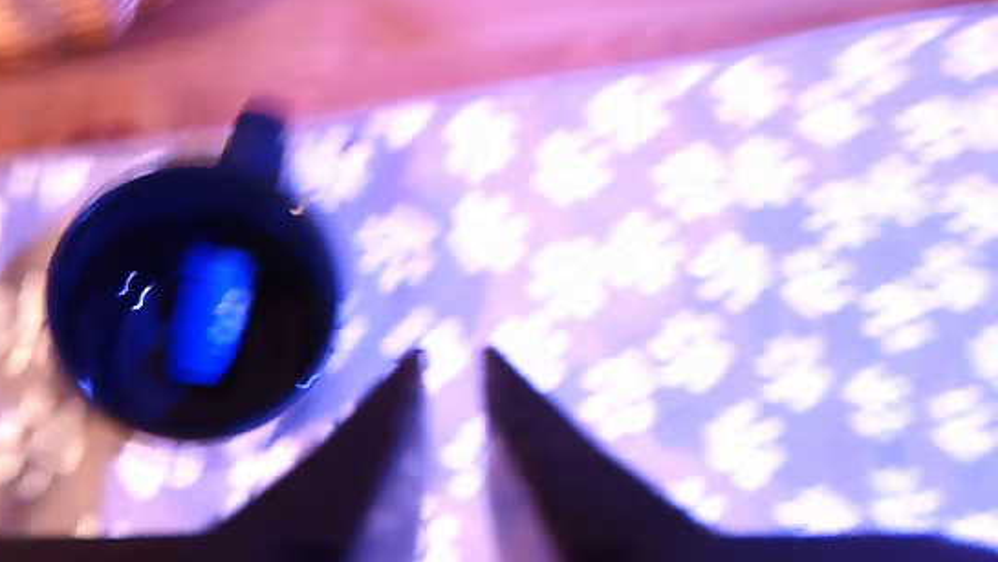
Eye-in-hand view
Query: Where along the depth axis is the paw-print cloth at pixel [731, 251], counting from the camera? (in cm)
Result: 37.1 cm
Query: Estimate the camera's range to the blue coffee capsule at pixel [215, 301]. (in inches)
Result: 11.1 in
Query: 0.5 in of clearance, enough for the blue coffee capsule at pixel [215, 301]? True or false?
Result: false
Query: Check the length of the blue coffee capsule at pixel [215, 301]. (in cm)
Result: 4.6 cm
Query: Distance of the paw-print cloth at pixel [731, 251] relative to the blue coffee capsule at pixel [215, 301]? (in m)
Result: 0.228 m
